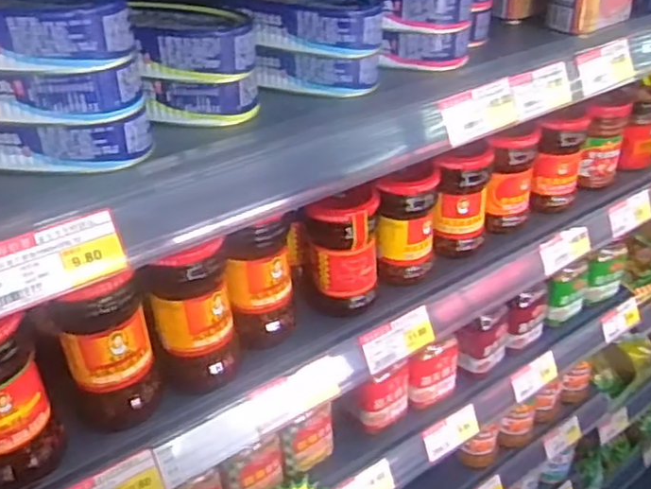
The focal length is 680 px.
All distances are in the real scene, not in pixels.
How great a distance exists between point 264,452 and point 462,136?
1.160 feet

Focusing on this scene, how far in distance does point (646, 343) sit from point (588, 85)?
849 millimetres

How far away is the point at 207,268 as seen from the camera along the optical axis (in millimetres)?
498

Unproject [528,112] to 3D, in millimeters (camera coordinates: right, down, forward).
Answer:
(176, -114, 577)

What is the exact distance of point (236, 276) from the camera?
0.542 meters

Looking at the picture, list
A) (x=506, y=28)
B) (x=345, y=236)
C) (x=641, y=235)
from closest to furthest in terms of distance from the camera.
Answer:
(x=345, y=236)
(x=506, y=28)
(x=641, y=235)

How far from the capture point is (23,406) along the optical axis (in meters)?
0.440

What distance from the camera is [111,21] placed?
0.385 metres

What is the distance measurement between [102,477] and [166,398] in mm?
74

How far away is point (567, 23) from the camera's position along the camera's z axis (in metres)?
0.635

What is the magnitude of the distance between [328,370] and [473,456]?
472mm

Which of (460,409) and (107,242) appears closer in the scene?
(107,242)

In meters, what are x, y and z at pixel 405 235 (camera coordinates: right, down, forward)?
(0.075, -0.008, 0.624)

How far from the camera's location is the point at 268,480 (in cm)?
66.6

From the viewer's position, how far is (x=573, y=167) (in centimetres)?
75.4

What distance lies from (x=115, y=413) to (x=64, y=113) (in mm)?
235

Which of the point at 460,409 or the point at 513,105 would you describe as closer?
the point at 513,105

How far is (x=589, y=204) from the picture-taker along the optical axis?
0.797 metres

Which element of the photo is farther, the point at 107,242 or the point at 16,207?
the point at 16,207

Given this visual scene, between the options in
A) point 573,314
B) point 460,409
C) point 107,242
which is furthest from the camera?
point 573,314

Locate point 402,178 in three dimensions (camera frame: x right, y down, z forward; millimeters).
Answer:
(71, -60, 610)

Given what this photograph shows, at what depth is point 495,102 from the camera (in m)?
0.548

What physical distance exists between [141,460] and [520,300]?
525mm
